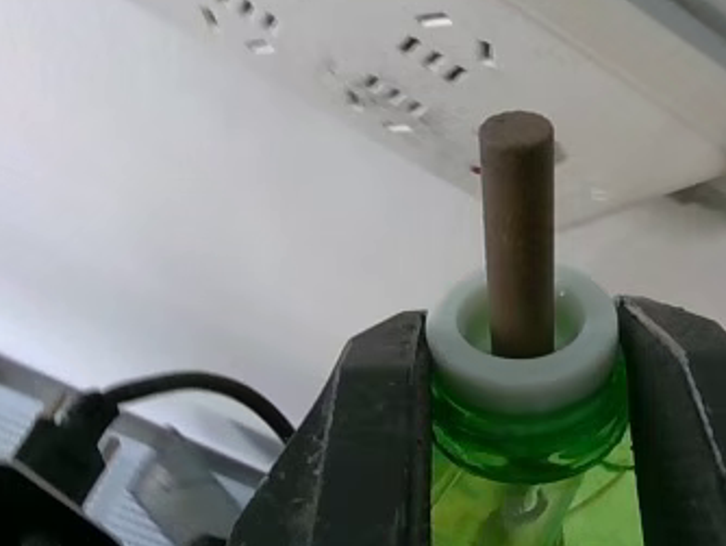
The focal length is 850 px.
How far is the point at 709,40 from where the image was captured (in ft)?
0.575

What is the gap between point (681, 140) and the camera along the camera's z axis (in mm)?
182

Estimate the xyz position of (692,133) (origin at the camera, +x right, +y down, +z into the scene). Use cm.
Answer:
(7.2, -3.0, 17.8)

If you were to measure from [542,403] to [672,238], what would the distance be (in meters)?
0.208

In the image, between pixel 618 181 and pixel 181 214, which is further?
pixel 181 214

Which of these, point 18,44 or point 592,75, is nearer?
point 592,75

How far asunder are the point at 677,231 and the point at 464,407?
0.669ft

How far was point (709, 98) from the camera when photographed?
0.174m

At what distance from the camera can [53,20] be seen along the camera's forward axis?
296mm

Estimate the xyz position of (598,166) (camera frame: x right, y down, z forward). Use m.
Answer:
(0.059, -0.026, 0.205)

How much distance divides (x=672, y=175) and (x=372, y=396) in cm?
14.4

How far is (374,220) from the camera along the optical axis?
35.8 centimetres

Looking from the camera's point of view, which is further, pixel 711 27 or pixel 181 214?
pixel 181 214

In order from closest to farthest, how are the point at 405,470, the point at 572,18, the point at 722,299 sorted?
the point at 405,470 → the point at 572,18 → the point at 722,299

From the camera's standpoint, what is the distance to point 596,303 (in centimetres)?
9.4

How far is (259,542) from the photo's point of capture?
0.218ft

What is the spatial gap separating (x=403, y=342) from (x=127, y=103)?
0.276 metres

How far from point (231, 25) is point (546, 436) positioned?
0.150m

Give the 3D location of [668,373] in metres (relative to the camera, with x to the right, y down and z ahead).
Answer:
(0.030, 0.010, 0.080)

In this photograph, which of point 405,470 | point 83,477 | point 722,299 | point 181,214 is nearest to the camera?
point 405,470

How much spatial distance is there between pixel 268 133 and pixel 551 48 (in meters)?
0.161

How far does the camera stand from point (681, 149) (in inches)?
7.28

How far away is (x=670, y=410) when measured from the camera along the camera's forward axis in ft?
0.252
